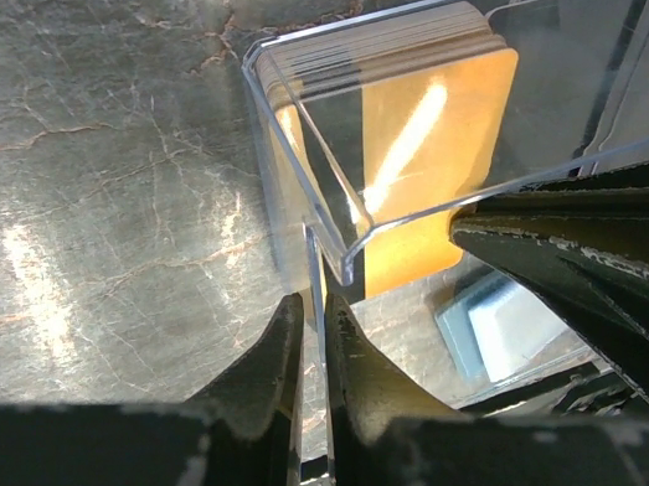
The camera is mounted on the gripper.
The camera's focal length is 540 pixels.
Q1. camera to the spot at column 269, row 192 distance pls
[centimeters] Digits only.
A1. 15.5

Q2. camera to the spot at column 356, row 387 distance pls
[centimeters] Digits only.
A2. 8.4

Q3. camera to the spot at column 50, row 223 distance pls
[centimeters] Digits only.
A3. 13.3

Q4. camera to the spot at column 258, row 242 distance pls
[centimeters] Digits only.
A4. 16.9

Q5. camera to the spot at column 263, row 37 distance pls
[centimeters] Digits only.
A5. 12.0

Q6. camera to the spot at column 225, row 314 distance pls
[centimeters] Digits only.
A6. 18.9

